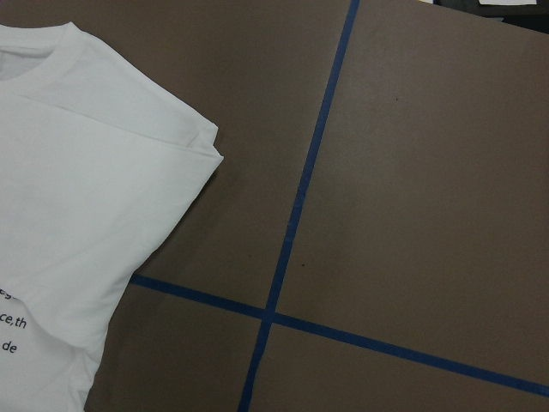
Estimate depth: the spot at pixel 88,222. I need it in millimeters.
The spot at pixel 88,222 sits about 401 mm away.

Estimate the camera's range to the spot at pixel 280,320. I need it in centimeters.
It's about 38.6 cm away.

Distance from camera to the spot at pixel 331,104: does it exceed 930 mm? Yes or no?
No

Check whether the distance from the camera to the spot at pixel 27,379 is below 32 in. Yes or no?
Yes

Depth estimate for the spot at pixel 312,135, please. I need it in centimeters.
43.2 cm or so.

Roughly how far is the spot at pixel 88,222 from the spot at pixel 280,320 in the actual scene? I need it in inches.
Roughly 8.5 in in a straight line.

